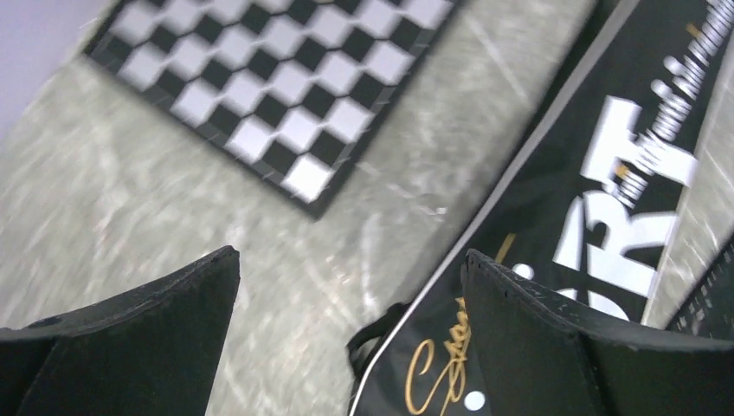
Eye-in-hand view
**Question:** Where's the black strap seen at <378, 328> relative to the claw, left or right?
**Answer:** Right.

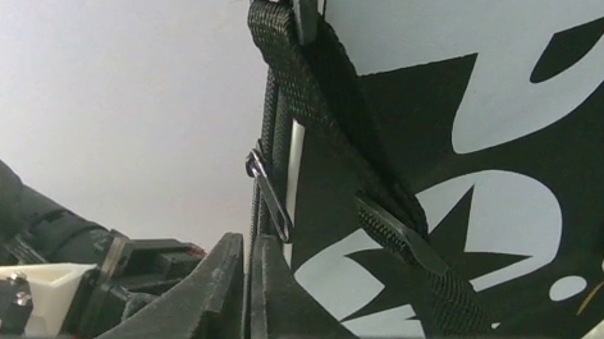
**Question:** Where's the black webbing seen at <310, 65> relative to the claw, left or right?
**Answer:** Right.

